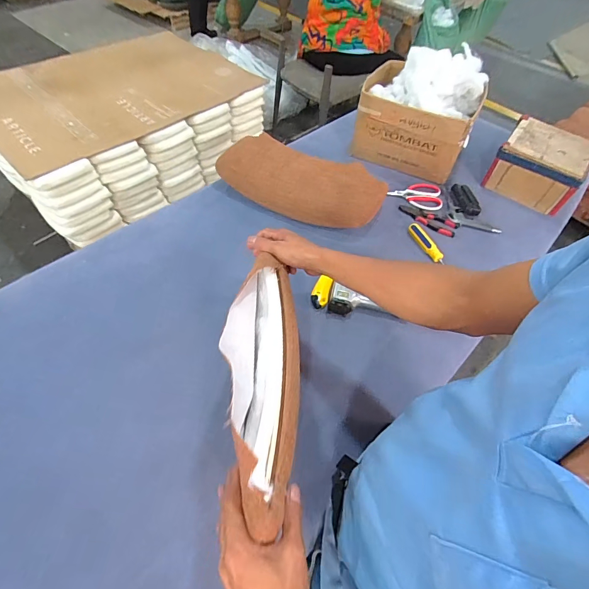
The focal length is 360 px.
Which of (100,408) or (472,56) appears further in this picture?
(472,56)

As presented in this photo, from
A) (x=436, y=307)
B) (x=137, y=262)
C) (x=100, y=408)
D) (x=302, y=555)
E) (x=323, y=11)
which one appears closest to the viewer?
(x=302, y=555)

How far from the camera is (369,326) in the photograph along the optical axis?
0.74 metres

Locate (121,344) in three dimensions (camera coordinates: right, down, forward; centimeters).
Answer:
(-32.2, 9.2, 67.7)

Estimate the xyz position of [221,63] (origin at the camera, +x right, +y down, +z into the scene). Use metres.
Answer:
(-0.387, -1.233, 1.864)

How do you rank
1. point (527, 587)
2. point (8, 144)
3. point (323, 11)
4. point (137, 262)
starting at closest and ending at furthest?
point (527, 587), point (137, 262), point (8, 144), point (323, 11)

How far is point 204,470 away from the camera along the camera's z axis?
59.3cm

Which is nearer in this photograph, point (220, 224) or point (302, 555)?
point (302, 555)

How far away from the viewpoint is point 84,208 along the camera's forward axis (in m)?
1.49

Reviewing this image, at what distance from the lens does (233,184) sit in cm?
95.2

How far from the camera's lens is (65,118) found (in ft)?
5.17

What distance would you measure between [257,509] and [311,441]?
26.0 cm

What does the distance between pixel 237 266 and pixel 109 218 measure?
1055 mm

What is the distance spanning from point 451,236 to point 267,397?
2.249 feet

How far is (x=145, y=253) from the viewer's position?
0.80m

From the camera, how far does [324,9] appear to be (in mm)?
1850

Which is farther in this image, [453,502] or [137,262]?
[137,262]

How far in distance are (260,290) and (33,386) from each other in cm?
41.1

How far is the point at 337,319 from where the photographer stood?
0.75m

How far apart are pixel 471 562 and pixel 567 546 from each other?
58 mm

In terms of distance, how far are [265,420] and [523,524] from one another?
0.919 feet

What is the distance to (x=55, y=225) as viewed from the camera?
1489 mm

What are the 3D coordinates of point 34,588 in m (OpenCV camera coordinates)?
(-0.333, 0.375, 0.483)
